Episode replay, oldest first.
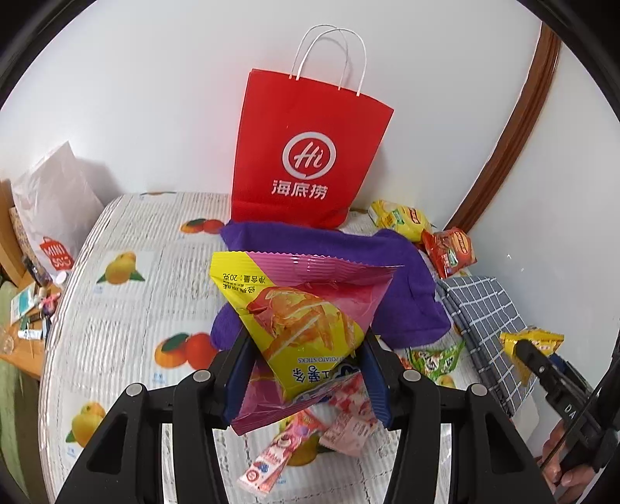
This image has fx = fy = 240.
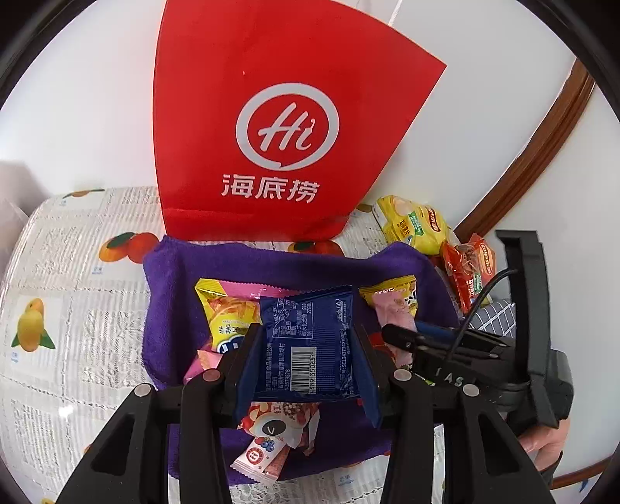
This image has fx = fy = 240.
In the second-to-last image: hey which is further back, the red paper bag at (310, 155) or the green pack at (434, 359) the red paper bag
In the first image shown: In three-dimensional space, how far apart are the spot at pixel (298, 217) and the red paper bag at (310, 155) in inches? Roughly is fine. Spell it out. five inches
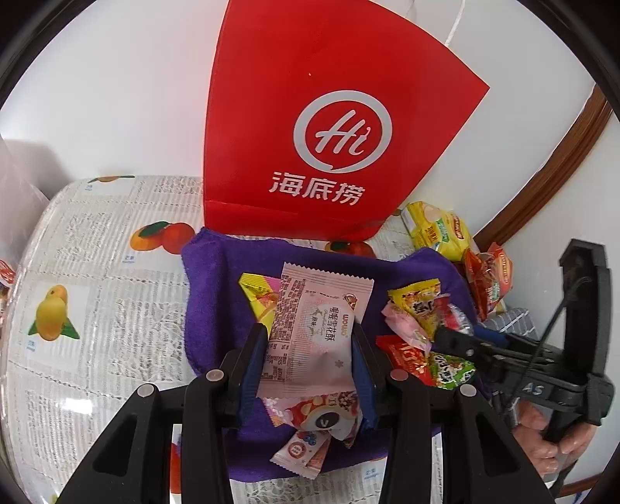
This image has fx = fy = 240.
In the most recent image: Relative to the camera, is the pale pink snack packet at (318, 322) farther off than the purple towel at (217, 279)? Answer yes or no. no
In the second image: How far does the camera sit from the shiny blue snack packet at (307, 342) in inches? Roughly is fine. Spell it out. four inches
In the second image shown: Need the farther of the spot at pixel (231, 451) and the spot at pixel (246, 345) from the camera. the spot at pixel (231, 451)
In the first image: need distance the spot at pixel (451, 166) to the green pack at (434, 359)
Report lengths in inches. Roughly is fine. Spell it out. twenty-one inches
